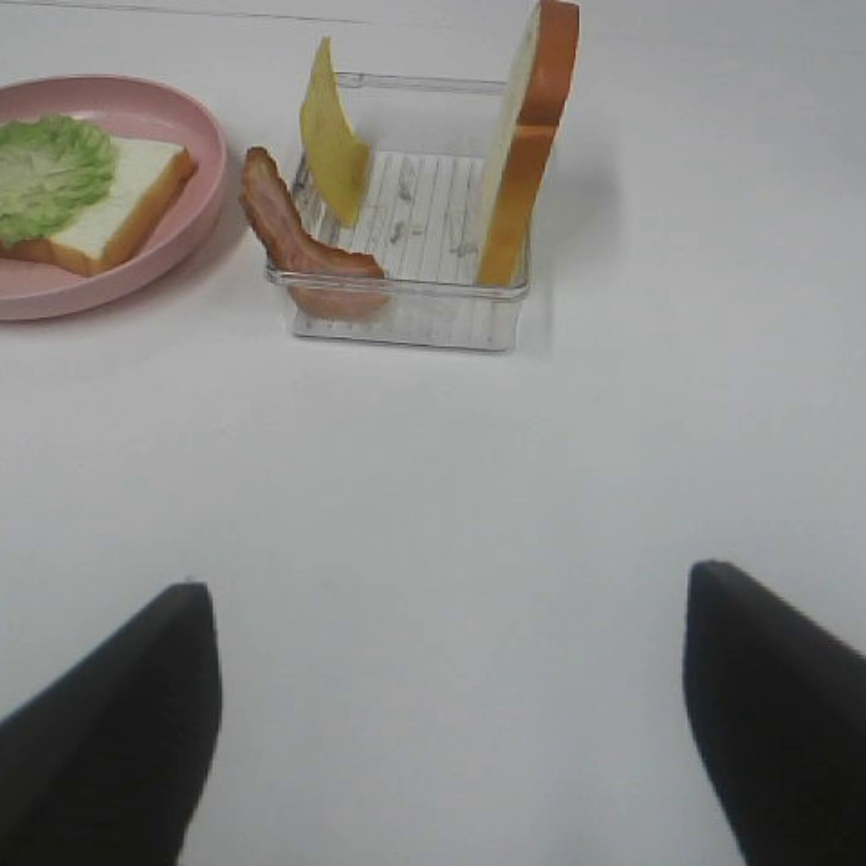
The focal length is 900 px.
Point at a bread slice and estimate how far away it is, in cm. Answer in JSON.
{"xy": [107, 233], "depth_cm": 49.4}
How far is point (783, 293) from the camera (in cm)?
49.9
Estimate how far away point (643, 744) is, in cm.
34.3
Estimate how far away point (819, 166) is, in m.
0.57
